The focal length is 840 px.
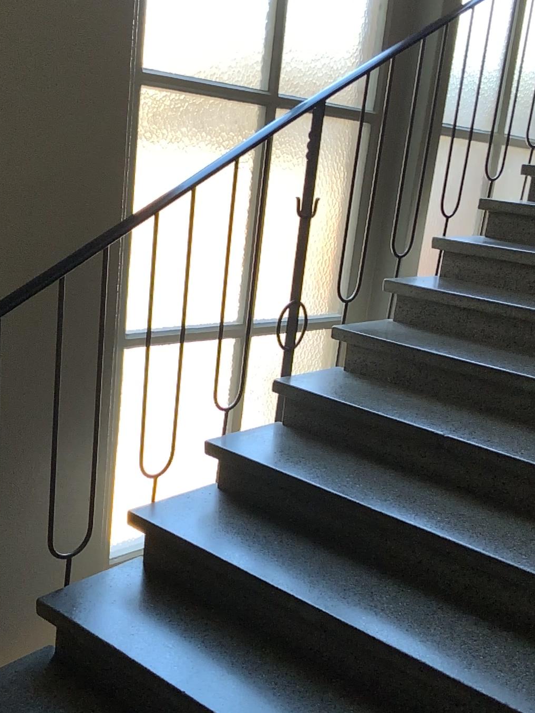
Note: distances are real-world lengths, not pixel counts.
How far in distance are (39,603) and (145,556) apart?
32cm

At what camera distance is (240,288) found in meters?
2.66

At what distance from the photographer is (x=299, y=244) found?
2734 mm

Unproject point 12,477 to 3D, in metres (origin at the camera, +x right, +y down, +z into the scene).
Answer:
(-0.76, 0.36, 2.45)

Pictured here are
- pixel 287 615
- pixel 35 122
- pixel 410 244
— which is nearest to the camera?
pixel 287 615

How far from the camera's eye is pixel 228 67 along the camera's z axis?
3.02 metres

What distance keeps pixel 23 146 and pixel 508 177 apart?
239cm

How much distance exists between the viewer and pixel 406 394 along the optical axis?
2830 mm

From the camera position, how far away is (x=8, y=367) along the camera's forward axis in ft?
7.75

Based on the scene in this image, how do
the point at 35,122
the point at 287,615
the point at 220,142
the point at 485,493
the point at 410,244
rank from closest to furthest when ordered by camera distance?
the point at 287,615 < the point at 35,122 < the point at 485,493 < the point at 220,142 < the point at 410,244

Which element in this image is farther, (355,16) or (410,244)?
(410,244)

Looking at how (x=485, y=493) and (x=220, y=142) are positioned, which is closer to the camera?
(x=485, y=493)

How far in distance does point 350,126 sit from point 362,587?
1661mm

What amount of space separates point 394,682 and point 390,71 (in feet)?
6.91

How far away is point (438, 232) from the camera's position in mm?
3479

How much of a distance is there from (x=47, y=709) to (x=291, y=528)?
2.75 ft

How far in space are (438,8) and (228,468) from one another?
2178 mm

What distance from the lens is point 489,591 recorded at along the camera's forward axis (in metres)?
2.08

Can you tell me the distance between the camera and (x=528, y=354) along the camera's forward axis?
9.26ft

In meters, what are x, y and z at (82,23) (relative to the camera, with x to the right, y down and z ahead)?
(-0.50, -0.90, 2.27)

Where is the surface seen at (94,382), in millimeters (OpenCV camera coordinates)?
(-528, 80, 2548)

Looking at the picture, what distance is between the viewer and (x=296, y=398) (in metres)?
2.77

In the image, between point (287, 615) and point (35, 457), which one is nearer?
point (287, 615)
